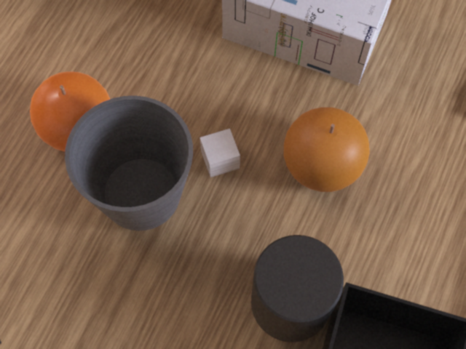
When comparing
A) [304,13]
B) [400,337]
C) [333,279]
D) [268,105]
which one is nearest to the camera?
[333,279]

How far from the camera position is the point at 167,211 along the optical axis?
547 millimetres

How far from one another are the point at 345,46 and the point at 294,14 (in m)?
0.047

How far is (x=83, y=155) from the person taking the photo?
540mm

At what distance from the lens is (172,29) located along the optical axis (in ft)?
2.121

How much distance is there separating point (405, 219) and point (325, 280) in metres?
0.121

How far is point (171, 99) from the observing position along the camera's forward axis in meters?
0.620

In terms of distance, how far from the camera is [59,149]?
0.578 metres

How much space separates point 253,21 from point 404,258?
21.9 centimetres

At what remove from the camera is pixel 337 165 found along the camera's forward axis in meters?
0.542

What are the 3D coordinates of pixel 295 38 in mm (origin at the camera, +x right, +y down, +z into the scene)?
(50, -108, 600)

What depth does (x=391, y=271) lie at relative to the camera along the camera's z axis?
56.4 cm

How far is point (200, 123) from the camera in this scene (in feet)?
2.005

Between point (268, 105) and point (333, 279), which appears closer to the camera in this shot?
point (333, 279)

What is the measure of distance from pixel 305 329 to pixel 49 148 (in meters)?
0.250

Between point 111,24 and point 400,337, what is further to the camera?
point 111,24

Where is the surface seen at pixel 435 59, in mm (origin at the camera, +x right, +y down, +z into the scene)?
(170, -96, 636)
